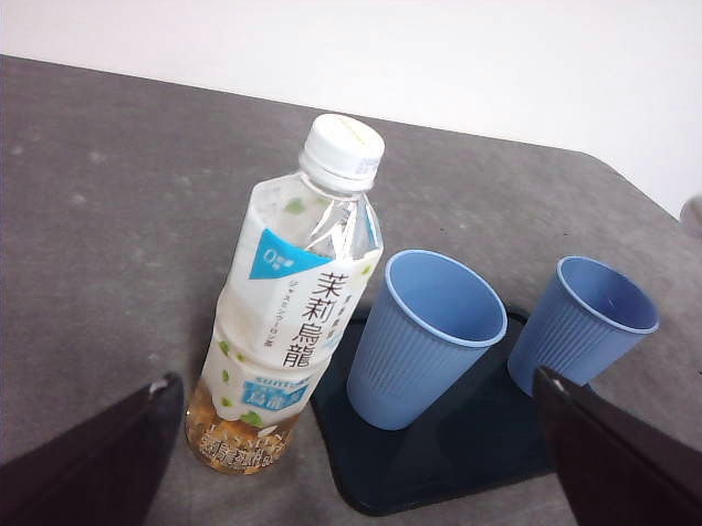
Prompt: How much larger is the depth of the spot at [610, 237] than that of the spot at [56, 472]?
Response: The spot at [610, 237] is farther from the camera than the spot at [56, 472] by 69.2 cm.

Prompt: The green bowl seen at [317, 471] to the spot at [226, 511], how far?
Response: I can't answer that: there isn't a green bowl in the photo.

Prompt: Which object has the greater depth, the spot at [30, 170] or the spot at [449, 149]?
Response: Between the spot at [30, 170] and the spot at [449, 149], the more distant from the lens is the spot at [449, 149].

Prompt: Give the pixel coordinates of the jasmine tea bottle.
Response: [290, 328]

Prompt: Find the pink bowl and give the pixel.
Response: I don't see the pink bowl anywhere in the frame.

